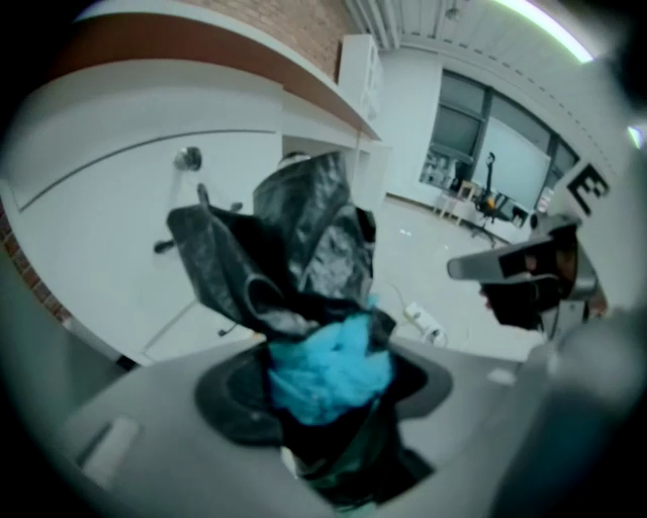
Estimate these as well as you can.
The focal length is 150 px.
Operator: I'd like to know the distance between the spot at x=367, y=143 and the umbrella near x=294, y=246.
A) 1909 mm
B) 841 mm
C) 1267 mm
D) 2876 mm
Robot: B
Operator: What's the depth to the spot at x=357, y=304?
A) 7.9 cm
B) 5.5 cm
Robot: A
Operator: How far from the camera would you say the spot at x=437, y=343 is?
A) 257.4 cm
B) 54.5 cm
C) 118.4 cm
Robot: B
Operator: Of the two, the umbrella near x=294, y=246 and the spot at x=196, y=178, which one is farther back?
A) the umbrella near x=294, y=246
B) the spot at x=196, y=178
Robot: B
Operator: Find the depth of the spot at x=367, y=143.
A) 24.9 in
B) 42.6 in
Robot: A
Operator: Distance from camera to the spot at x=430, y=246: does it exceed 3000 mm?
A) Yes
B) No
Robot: B
